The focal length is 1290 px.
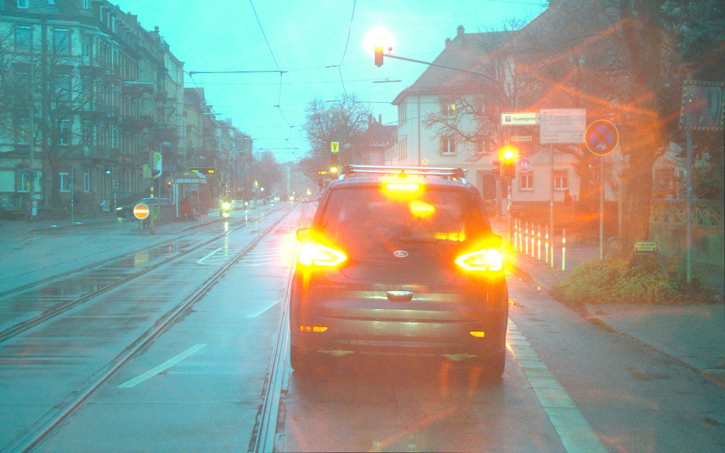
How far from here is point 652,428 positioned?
9.09 meters

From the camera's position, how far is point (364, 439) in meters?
8.36

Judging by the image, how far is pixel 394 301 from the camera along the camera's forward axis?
404 inches

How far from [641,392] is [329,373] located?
269 cm

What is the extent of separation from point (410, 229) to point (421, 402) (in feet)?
4.57

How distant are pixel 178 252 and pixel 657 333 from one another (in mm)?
38325

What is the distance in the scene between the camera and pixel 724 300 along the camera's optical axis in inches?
740

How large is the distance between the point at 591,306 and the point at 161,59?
3518cm

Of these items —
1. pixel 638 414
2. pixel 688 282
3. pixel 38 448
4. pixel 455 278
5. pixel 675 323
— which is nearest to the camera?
pixel 38 448

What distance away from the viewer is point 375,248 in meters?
10.4

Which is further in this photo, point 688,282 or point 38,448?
point 688,282

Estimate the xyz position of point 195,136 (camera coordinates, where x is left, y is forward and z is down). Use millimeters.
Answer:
(6680, 52587, -3448)

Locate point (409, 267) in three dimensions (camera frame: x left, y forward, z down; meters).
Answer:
(-0.40, 10.36, 0.37)

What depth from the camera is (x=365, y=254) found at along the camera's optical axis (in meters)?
10.4

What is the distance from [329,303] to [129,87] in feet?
141

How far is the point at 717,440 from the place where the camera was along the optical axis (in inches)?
346

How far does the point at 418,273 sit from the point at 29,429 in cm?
334

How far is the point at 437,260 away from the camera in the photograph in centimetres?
1035

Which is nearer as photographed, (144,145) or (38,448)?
(38,448)

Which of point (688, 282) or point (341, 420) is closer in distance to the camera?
point (341, 420)

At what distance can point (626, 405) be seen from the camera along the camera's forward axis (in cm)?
1019

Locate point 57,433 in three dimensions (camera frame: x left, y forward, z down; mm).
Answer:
(1965, 8416, 1367)

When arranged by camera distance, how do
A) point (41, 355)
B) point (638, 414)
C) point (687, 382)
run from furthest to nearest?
point (41, 355), point (687, 382), point (638, 414)
